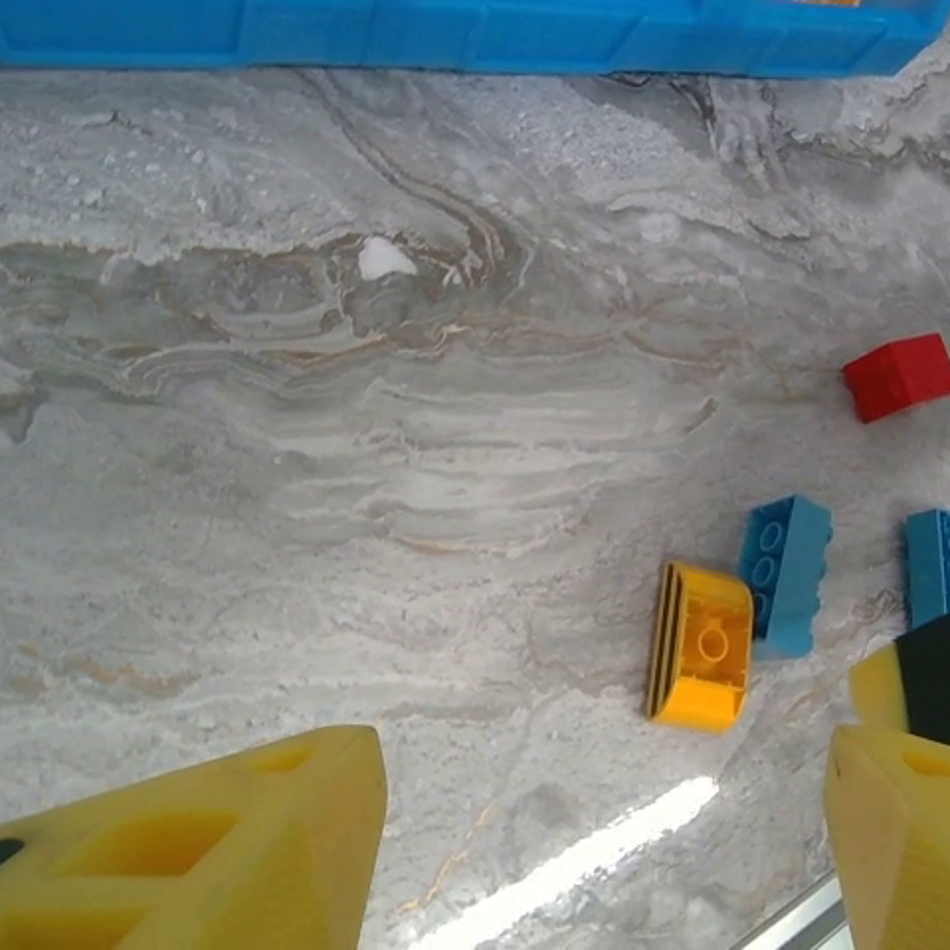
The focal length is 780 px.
Laying a cloth over one half of the frame, left or right, which half leaves the part of the blue tray located at column 745, row 38 uncovered?
left
Facing the lens head-on, would the light blue brick located at column 943, row 539 be off to your left or right?
left
If I poke the light blue brick located at column 943, row 539 on its right side, will it slide toward the centre of the photo?
yes
